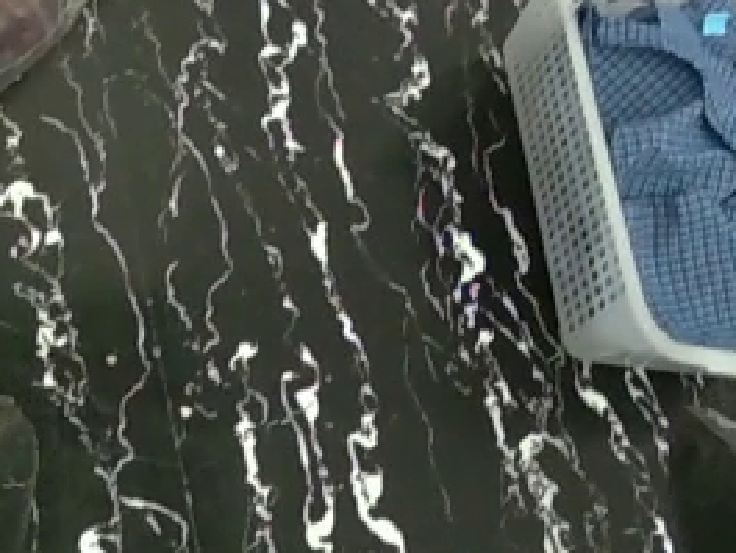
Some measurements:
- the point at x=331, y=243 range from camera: 695 mm
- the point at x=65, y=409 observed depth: 548 mm
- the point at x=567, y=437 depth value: 748 mm
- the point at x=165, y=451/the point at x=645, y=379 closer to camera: the point at x=165, y=451
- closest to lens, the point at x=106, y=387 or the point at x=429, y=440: the point at x=106, y=387
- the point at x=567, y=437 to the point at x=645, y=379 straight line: 109 mm
